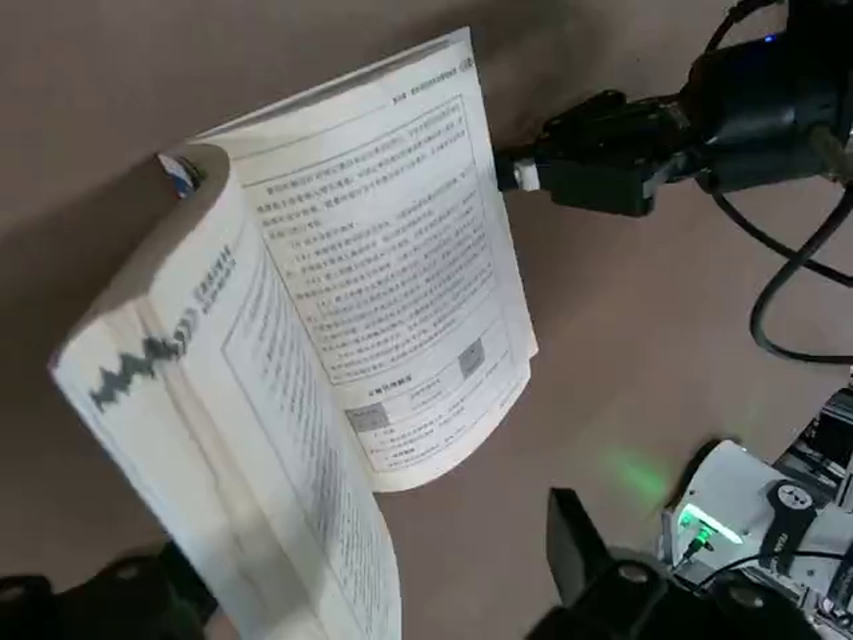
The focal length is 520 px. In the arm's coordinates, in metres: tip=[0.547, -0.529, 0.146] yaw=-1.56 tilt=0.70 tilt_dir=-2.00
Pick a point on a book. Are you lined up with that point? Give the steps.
Book: at (280, 399)
Going straight down, the gripper lands at: (311, 405)
Error right in the picture ≈ -0.019 m
Error up in the picture ≈ 0.019 m
Picture right, in the arm's axes = (cos(yaw), sin(yaw)) = (cos(-1.56), sin(-1.56)) = (0.011, -1.000)
Picture up, in the arm's axes = (-sin(yaw), cos(yaw)) = (1.000, 0.011)
Move = error right · picture right + error up · picture up = -0.019 · (0.011, -1.000) + 0.019 · (1.000, 0.011) = (0.019, 0.019) m
Target = tip + move = (0.547, -0.529) + (0.019, 0.019) = (0.566, -0.510) m
Length of the move = √(0.019² + 0.019²) = 0.027 m
Lined up (within 0.02 m)? 0.027 ≥ 0.02, so no
